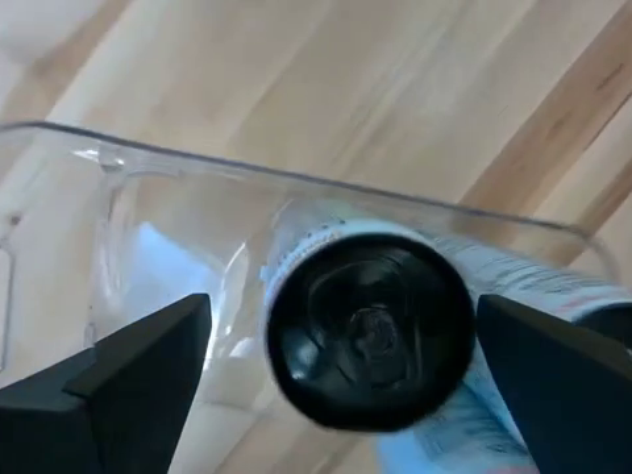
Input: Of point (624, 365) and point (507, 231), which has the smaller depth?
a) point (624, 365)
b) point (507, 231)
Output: a
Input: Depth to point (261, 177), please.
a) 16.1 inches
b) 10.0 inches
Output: b
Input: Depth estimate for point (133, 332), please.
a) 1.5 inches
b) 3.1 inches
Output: b
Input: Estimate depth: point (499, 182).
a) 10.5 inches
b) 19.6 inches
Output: a
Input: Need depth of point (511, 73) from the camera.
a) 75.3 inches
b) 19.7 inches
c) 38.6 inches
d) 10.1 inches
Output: d
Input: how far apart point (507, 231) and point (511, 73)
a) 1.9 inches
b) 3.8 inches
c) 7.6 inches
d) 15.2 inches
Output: b
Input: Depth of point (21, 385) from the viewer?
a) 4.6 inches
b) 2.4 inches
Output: b
